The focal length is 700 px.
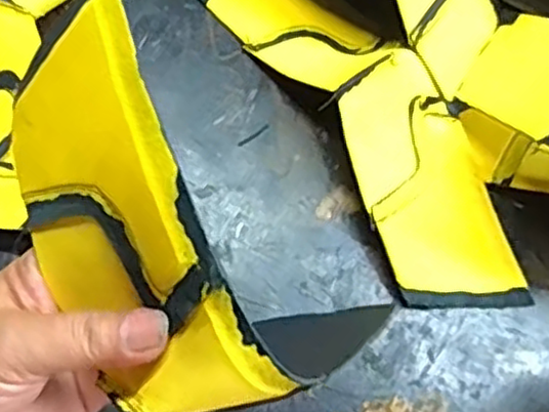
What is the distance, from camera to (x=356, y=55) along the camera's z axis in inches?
18.36

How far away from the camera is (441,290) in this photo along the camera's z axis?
43.9cm

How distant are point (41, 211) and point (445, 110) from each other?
11.19 inches

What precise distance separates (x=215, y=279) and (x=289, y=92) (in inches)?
10.08

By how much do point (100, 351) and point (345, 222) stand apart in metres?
0.227

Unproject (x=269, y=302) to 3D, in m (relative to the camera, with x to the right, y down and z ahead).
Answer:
(-0.005, 0.056, 0.419)

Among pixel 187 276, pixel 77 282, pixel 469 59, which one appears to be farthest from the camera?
pixel 469 59

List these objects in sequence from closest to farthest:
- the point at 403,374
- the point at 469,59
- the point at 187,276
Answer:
the point at 187,276, the point at 403,374, the point at 469,59

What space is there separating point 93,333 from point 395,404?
221mm

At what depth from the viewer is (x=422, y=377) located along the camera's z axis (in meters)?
0.424

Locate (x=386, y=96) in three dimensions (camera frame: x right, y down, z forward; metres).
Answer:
(0.066, -0.067, 0.437)

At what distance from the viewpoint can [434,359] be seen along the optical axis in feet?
1.408

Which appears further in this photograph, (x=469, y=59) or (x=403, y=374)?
(x=469, y=59)

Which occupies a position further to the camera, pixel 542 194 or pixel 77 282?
pixel 542 194

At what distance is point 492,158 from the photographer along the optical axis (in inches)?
18.49

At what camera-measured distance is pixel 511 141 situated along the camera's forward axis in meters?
0.476

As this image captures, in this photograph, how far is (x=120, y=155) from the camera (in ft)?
0.807

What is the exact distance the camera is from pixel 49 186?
266mm

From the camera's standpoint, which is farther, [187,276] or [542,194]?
[542,194]

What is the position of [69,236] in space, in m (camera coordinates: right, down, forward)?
(-0.080, 0.012, 0.265)

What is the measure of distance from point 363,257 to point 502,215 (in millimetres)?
94

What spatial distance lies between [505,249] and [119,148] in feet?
0.942

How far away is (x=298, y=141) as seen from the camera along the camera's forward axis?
0.457 metres
